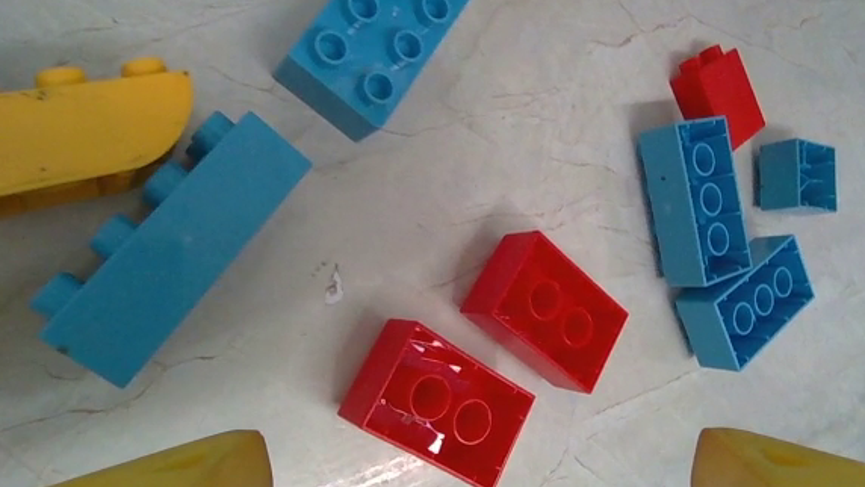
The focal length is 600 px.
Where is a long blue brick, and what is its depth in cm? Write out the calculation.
Position in the image: (109, 319)
Edges: (69, 355), (267, 124)
Span in pixels = sqrt((267 - 69)**2 + (355 - 124)**2) = 304 px
Physical span ~ 6.3 cm
Depth = focal length * physical span / span in pixels = 600 * 6.3 / 304 = 12.4 cm
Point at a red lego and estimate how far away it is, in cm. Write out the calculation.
Position in the image: (533, 300)
Edges: (489, 263), (607, 356)
Span in pixels = sqrt((607 - 489)**2 + (356 - 263)**2) = 150 px
Physical span ~ 5.1 cm
Depth = focal length * physical span / span in pixels = 600 * 5.1 / 150 = 20.4 cm
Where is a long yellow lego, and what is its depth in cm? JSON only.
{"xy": [79, 138], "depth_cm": 11.8}
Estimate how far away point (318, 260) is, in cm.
17.4
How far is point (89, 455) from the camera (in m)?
0.142
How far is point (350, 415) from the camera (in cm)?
16.3
